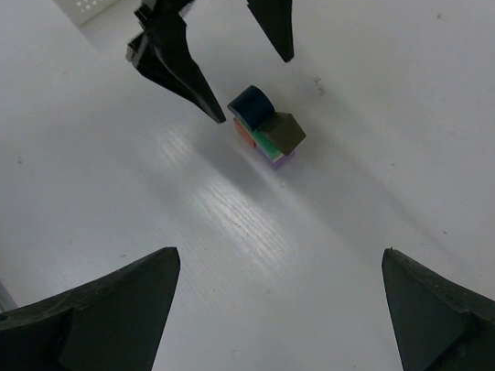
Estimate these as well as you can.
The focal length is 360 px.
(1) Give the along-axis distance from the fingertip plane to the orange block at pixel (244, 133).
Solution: ~0.21m.
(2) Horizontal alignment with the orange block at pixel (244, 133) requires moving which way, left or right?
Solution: Left.
